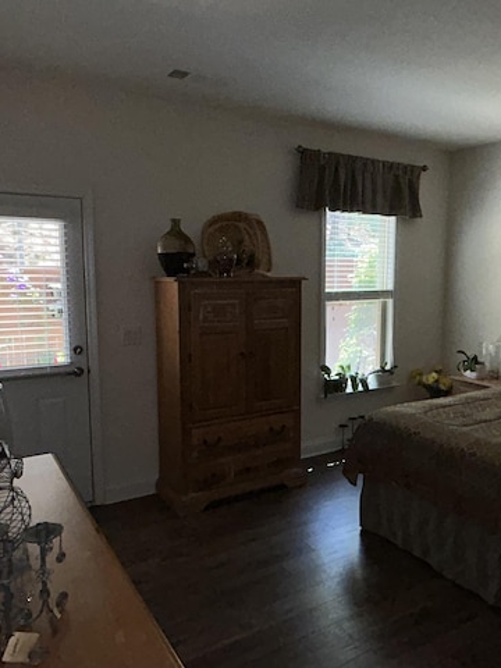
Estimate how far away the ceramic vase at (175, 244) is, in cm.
333.8
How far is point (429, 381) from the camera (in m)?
4.590
